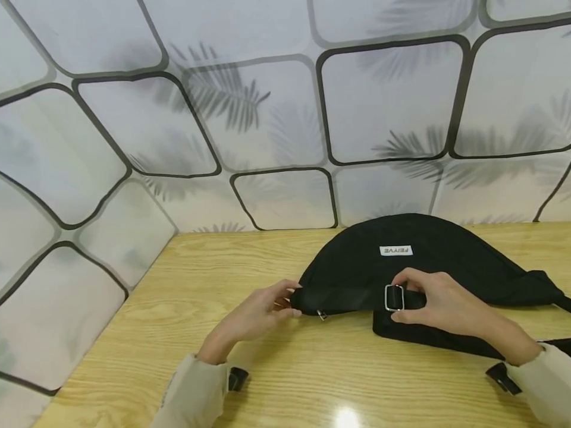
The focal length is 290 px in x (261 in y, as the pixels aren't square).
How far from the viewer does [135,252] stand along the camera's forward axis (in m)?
0.61

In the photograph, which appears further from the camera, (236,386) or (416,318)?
(236,386)

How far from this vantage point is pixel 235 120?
463 millimetres

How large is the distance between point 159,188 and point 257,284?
298 millimetres

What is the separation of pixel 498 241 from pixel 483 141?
0.22m

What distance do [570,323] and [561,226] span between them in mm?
240

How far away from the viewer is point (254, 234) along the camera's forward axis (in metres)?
0.68

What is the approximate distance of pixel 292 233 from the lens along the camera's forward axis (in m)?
0.65

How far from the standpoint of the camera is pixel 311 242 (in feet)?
2.02

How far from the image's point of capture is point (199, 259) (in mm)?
639

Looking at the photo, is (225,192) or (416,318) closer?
(416,318)

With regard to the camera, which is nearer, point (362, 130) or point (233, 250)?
point (362, 130)

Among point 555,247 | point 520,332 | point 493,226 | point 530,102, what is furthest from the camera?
point 493,226

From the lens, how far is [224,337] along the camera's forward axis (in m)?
0.36

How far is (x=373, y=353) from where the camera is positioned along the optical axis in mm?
401

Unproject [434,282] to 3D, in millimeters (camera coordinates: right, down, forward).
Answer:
(184, 94, 338)

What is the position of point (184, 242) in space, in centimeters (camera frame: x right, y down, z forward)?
(-23.4, 7.4, 69.9)

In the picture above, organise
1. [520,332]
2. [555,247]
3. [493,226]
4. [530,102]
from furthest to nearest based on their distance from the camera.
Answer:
[493,226] → [555,247] → [530,102] → [520,332]

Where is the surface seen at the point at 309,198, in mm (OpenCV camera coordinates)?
(48, -35, 574)

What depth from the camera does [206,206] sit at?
2.075 feet

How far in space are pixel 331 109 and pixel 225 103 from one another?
16.1 cm

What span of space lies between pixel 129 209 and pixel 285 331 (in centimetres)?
40.0

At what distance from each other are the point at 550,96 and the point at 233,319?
0.54 m
